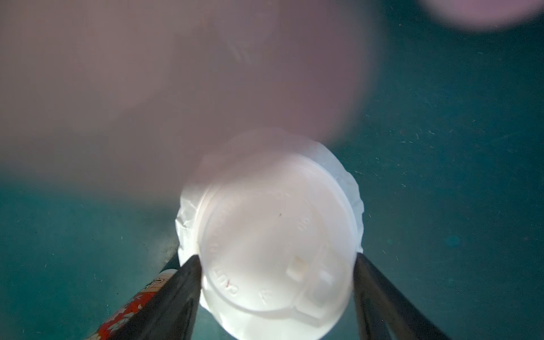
the white plastic lid at (274, 218) distance (gripper tips): 3 cm.
